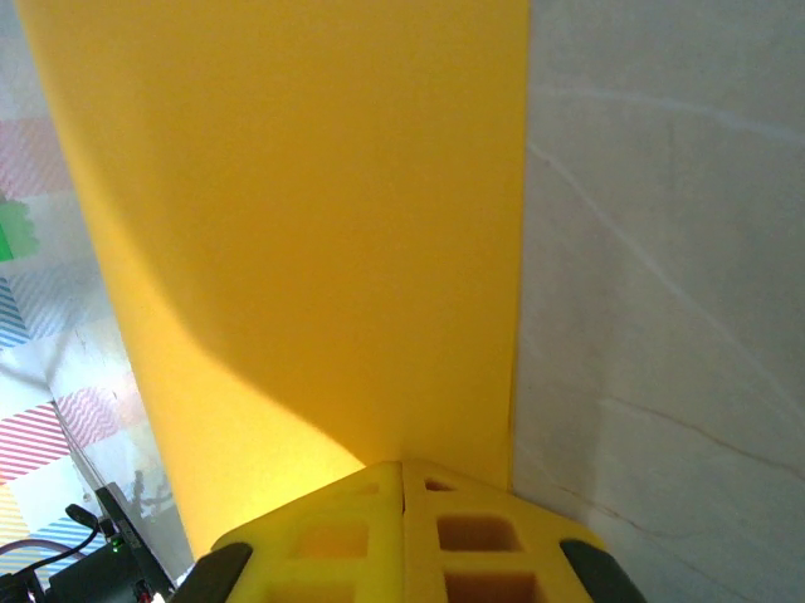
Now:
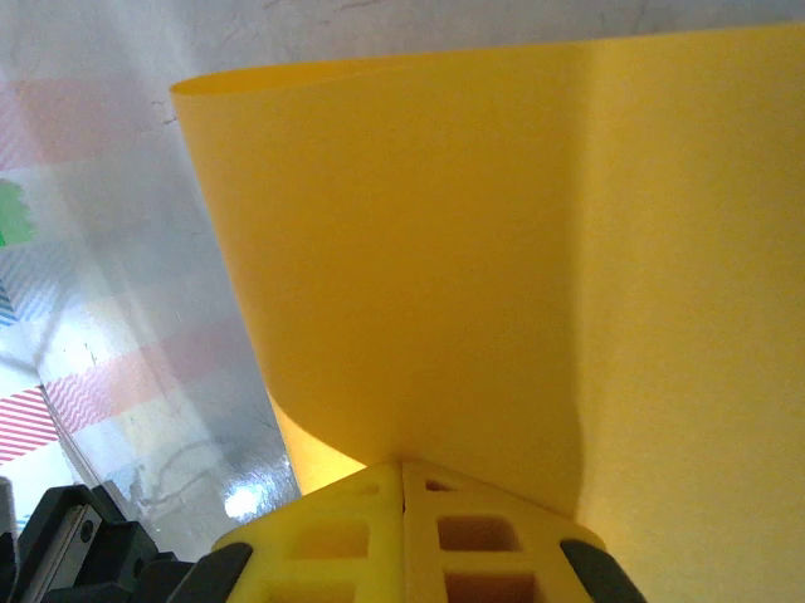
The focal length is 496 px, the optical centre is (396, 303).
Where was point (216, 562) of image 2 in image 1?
on the gripper
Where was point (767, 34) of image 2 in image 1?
out of view
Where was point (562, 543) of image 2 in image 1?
on the gripper
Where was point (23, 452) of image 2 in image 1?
[36, 466]
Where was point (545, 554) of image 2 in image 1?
on the gripper
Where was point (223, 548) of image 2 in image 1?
on the gripper
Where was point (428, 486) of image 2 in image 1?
on the gripper
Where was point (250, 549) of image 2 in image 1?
on the gripper
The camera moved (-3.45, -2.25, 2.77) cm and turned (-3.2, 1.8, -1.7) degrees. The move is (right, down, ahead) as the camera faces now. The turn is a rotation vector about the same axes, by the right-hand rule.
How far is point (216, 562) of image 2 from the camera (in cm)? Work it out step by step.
Match in image 1: it moves with the camera, so can't triangulate
Depth ≈ 6.0 cm
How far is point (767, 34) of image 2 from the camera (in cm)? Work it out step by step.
Match in image 1: out of view, so can't triangulate
Depth ≈ 3.9 cm
